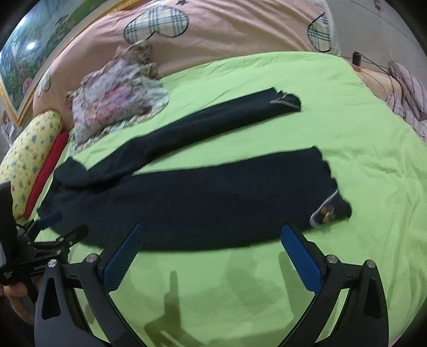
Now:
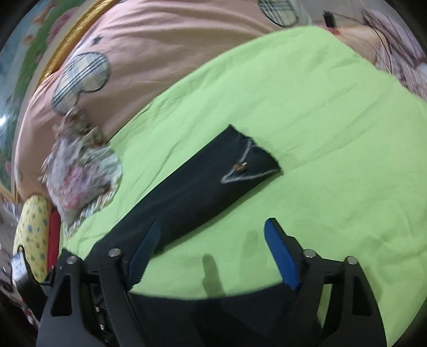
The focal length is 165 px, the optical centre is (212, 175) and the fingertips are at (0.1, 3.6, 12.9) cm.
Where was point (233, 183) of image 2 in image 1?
[277, 104]
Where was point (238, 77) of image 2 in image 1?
[280, 68]
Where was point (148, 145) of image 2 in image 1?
[201, 87]
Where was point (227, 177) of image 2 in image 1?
[273, 101]
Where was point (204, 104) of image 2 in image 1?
[253, 75]
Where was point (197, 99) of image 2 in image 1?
[249, 71]
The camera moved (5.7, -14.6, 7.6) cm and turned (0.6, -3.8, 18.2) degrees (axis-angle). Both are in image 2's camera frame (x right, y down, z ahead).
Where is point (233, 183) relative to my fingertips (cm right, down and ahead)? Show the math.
Same point in image 1: (277, 104)
Lens distortion: too large to triangulate
Depth by eye ≈ 14.5 cm
Right of the camera = (x − centre x) × depth ÷ focal length = (233 − 212) × 14.5 ÷ 165 = 1.8 cm
Down from the camera = (y − centre y) × depth ÷ focal length = (183 − 175) × 14.5 ÷ 165 = 0.7 cm
Offset = (right, down, depth) − fingertips = (1.8, 0.7, 14.5) − (0.1, 3.6, 12.9) = (1.7, -2.9, 1.6) cm
Is that point where the fingertips would close? no
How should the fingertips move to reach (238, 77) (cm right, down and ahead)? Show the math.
Same point in image 1: (280, 68)
Lens distortion: too large to triangulate
Depth by eye ≈ 25.6 cm
Right of the camera ≈ 4.7 cm
Down from the camera ≈ -17.9 cm
Offset = (right, down, depth) − fingertips = (4.7, -17.9, 25.6) − (0.1, 3.6, 12.9) = (4.6, -21.5, 12.7) cm
Is that point where the fingertips would close? no
